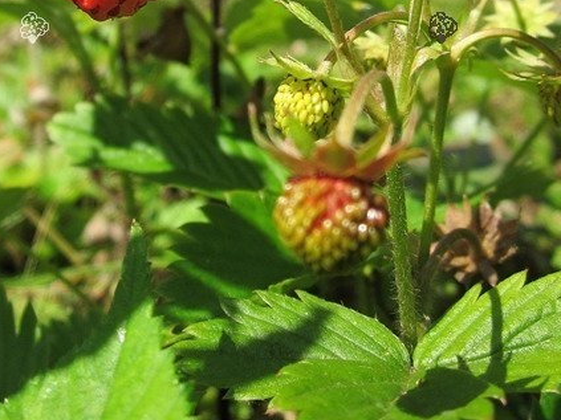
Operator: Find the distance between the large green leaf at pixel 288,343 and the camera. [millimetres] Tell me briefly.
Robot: I'd estimate 151 millimeters.
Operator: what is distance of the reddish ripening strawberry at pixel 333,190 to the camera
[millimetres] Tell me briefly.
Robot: Estimated at 134 millimeters.
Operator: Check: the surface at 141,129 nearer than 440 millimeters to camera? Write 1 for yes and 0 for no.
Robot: 1
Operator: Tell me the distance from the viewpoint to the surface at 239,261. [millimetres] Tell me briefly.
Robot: The surface at 239,261 sits about 178 millimeters away.
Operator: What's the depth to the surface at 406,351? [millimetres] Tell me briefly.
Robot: I'd say 152 millimeters.
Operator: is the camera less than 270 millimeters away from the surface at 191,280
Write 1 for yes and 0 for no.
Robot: 1
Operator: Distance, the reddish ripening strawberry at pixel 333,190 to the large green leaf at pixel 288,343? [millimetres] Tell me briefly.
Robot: My estimate is 25 millimeters.
